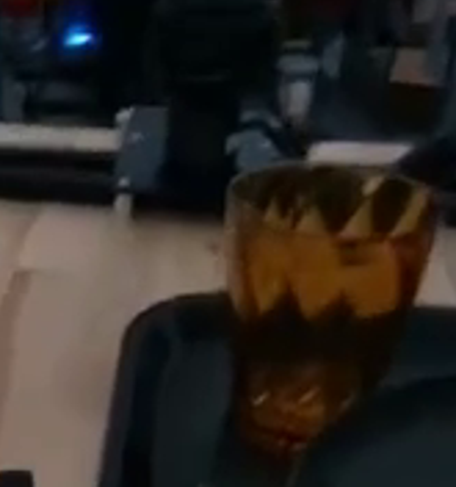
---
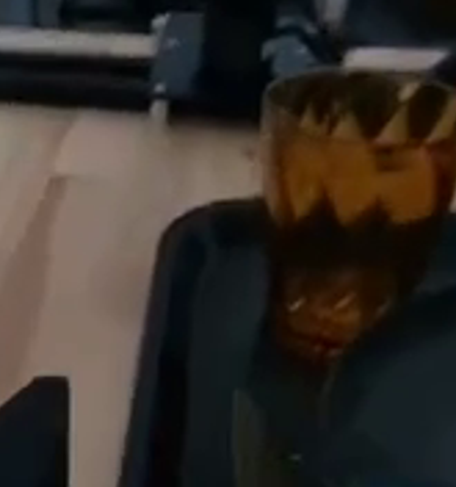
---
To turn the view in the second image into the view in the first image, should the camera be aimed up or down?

up

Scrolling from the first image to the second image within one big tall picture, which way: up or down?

down

